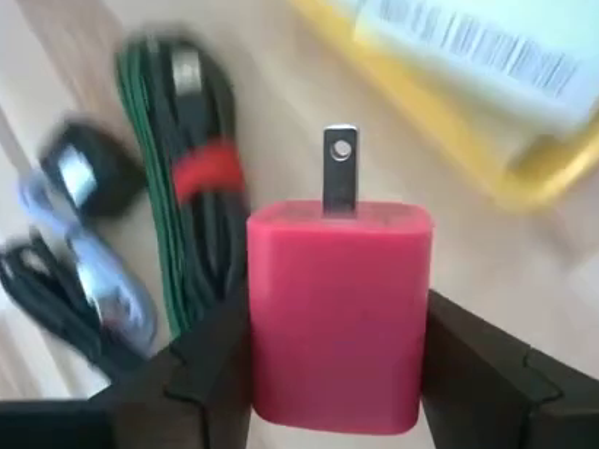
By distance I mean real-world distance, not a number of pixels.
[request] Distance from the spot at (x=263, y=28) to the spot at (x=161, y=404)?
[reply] My estimate is 20.2 cm.
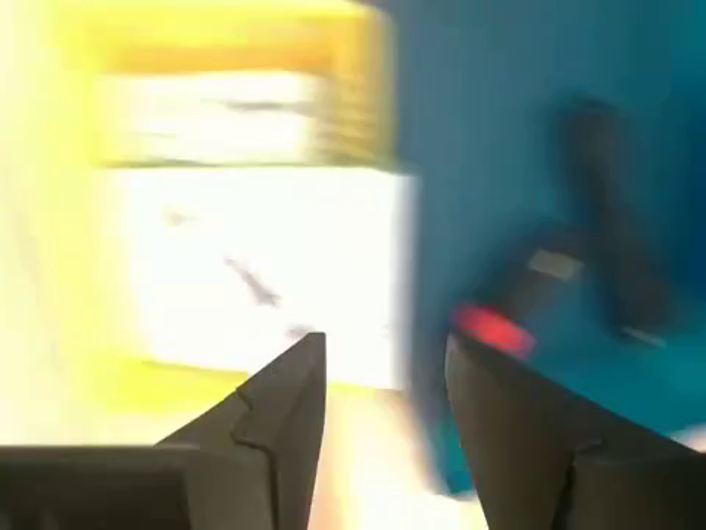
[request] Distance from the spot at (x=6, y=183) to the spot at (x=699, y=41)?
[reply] My estimate is 34.3 cm.
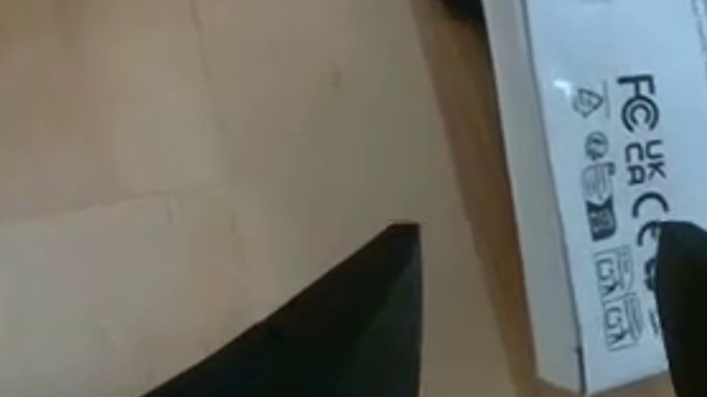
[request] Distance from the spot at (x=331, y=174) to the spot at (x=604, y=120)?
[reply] My estimate is 5.4 cm.
